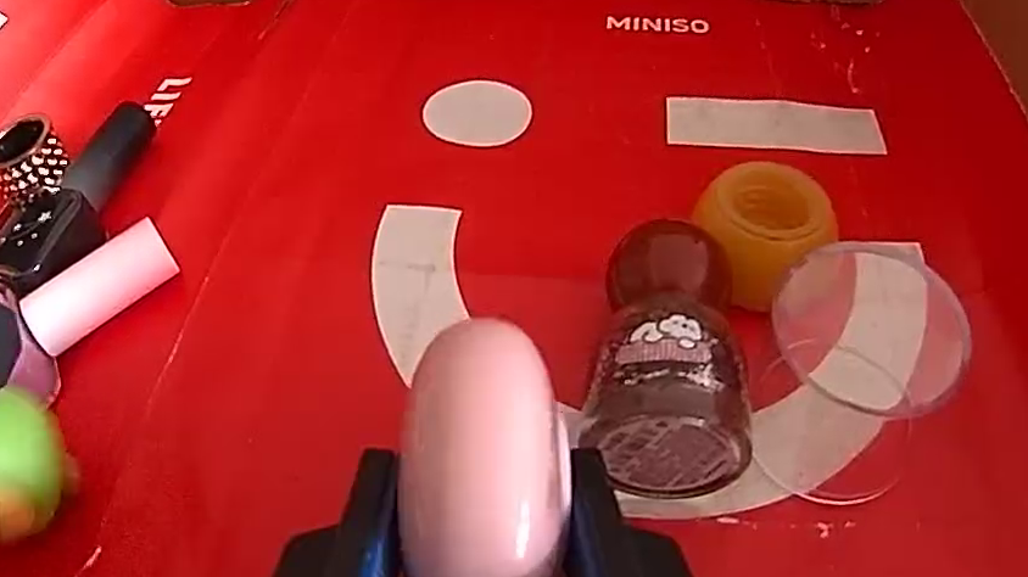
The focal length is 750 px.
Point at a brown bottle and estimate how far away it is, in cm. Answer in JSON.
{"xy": [668, 413], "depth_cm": 11.7}
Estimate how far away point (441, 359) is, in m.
0.113
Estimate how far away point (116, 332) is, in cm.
17.6
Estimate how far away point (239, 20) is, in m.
0.276
